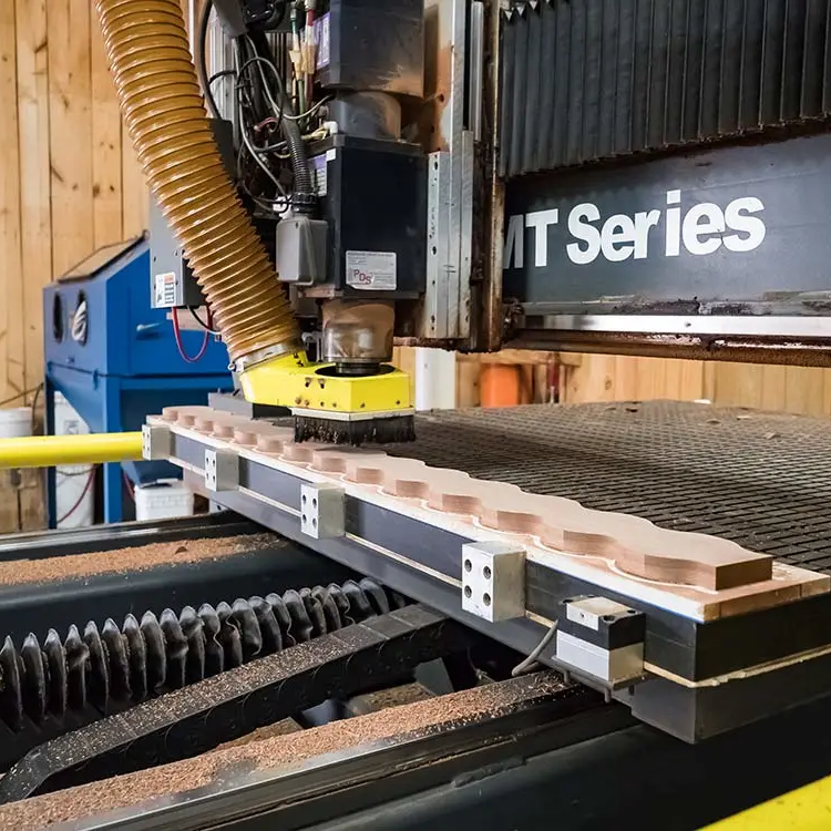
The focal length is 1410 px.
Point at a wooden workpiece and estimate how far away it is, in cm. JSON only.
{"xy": [529, 517], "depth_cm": 178.2}
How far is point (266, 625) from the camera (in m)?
2.220
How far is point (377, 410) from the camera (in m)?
2.305
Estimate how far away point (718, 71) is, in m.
1.912
